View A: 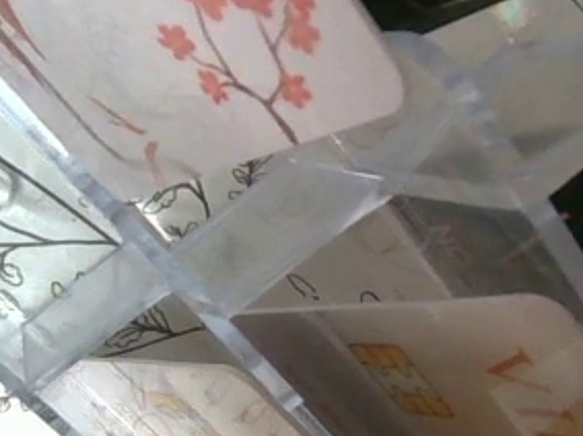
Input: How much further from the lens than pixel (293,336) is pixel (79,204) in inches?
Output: 1.4 in
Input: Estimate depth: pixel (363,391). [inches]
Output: 3.4 in
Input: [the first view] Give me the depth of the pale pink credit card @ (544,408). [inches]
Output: 2.7 in
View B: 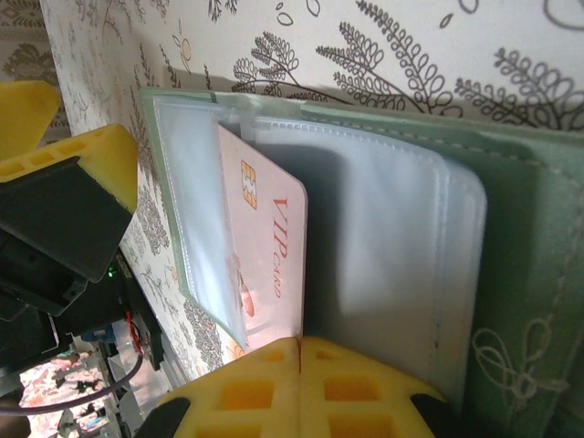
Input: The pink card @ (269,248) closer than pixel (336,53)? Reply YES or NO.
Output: NO
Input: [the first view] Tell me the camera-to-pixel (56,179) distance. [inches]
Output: 4.7 in
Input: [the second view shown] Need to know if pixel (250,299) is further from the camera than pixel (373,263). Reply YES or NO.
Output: YES
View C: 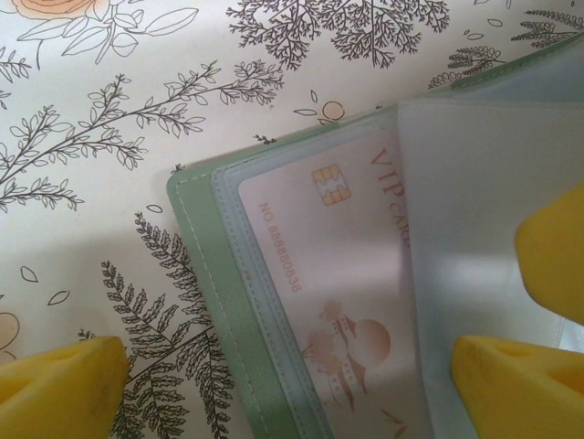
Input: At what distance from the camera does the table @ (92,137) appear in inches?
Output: 4.7 in
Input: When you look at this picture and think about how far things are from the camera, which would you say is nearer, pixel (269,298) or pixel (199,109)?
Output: Pixel (269,298)
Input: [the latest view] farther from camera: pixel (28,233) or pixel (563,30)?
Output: Pixel (563,30)
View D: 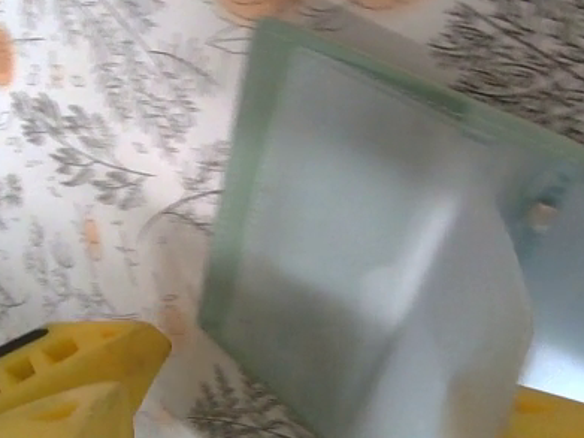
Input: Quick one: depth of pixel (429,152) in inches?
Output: 5.1 in
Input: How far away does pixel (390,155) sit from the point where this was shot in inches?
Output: 5.4 in
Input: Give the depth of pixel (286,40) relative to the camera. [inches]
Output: 6.0 in
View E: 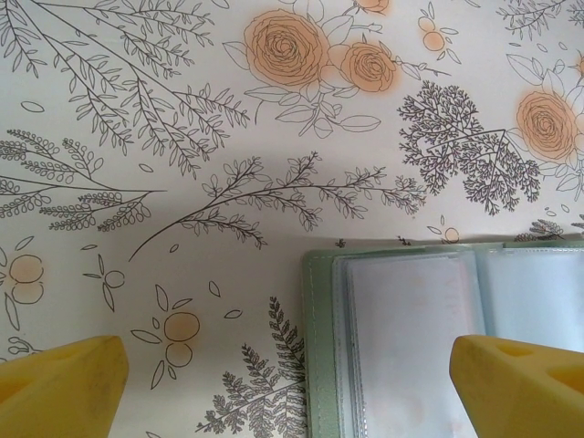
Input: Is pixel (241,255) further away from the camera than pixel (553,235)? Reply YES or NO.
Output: NO
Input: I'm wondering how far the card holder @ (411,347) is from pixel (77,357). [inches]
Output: 4.7 in
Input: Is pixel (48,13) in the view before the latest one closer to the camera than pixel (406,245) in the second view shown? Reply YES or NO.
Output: NO
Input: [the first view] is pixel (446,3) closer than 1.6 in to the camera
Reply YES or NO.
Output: NO
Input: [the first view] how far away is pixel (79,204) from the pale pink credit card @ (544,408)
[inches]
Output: 3.0 in
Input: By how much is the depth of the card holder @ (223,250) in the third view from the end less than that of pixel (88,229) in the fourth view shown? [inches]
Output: 5.5 in
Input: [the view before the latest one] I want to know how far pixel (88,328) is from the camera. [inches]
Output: 7.4 in
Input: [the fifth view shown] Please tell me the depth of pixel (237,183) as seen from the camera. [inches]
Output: 5.8 in
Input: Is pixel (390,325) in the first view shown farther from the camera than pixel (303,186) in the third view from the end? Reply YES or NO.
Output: NO
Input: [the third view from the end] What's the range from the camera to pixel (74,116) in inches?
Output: 4.7 in
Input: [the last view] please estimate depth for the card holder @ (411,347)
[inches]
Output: 5.7 in
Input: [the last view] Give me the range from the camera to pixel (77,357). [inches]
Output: 2.8 in
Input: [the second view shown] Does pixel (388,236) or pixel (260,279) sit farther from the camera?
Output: Pixel (260,279)
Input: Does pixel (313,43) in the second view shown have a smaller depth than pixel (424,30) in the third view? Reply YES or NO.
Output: YES
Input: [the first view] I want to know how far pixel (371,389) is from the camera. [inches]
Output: 3.4 in
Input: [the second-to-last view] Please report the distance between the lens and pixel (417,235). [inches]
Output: 5.3 in
